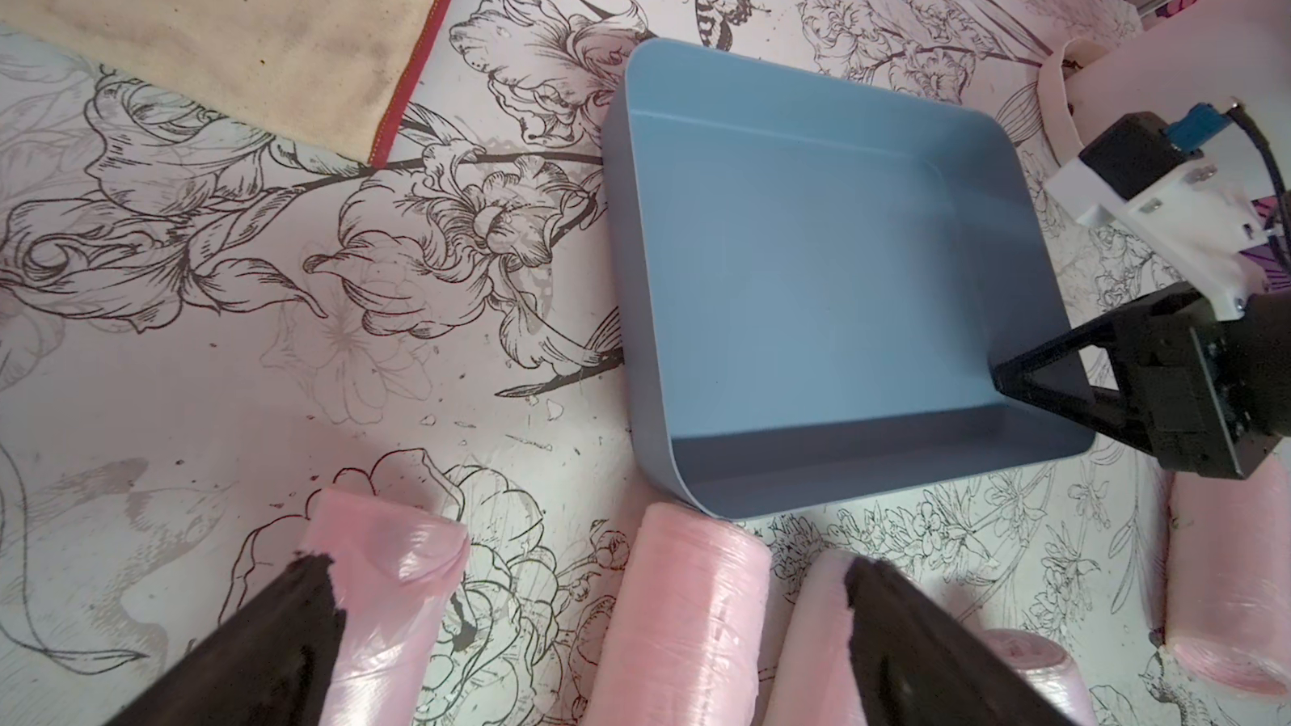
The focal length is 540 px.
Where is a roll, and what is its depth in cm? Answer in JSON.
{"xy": [673, 694], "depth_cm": 16.2}
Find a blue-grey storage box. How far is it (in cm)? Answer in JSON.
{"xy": [829, 257], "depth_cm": 29.2}
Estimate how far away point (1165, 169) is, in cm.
23.6
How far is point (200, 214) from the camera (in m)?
0.184
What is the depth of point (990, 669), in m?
0.066
